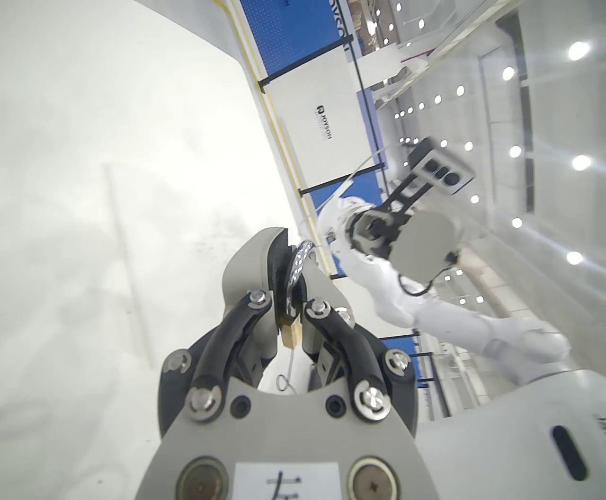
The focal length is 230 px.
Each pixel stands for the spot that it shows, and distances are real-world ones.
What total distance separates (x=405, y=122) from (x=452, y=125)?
117.0 cm

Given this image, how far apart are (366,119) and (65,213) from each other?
313.6cm

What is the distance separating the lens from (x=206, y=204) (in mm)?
324

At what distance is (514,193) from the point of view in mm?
5293

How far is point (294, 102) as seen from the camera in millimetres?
2758

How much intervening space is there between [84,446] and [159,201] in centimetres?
22.2

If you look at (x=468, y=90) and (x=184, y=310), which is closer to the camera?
(x=184, y=310)

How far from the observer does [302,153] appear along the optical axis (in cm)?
303.6

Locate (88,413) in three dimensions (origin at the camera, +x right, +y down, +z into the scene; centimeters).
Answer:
(-15.1, 11.9, 15.1)

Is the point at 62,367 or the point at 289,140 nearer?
the point at 62,367

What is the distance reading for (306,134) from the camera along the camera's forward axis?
2905 mm

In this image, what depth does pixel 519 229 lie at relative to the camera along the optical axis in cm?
520.5

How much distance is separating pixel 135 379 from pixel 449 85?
7.60 meters

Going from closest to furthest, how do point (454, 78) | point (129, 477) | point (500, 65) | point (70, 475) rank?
point (70, 475), point (129, 477), point (500, 65), point (454, 78)

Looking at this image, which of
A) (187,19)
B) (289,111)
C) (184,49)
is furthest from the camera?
(289,111)

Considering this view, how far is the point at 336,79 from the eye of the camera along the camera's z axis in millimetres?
2543

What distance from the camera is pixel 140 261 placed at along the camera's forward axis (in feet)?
0.71

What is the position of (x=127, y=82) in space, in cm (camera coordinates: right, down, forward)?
(-18.6, -18.8, 23.6)

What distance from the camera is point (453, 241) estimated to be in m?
0.16

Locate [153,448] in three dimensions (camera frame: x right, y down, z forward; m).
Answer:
(-0.125, 0.176, 0.187)

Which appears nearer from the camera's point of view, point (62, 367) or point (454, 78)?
point (62, 367)

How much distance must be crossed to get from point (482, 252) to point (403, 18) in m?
6.57

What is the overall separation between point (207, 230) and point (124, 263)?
0.12 meters
